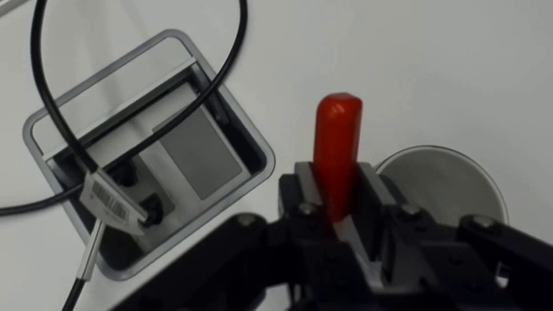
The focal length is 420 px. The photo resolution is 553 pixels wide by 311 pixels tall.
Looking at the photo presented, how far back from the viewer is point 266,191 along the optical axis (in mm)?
341

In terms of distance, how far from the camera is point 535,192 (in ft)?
1.15

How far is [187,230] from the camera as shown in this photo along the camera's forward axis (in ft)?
1.08

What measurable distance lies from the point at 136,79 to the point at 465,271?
1.037 ft

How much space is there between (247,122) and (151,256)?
0.13 metres

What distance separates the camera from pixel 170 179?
34.3 centimetres

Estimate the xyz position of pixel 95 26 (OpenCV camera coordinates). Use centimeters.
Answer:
(-16.1, -11.5, 36.4)

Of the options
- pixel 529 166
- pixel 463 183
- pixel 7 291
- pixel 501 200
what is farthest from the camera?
pixel 529 166

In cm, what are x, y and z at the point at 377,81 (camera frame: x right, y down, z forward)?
(8.7, -6.4, 36.6)

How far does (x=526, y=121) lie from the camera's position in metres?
0.36

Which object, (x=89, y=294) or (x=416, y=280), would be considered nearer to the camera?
(x=416, y=280)

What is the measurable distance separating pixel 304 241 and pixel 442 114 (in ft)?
0.95

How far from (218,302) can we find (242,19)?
1.012ft

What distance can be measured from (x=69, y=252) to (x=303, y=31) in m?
0.27

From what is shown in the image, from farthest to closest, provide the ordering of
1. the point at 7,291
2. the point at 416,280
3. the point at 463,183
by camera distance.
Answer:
the point at 7,291 → the point at 463,183 → the point at 416,280

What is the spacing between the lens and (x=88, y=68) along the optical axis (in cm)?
35.5

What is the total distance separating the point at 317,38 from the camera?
372 mm

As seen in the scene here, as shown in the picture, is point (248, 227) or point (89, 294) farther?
point (89, 294)

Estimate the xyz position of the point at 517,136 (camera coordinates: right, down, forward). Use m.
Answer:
(0.200, -0.016, 0.361)

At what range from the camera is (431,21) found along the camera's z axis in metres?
0.38

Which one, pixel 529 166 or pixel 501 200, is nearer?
pixel 501 200

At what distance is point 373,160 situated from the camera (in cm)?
35.0

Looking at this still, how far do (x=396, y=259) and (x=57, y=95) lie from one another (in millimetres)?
329
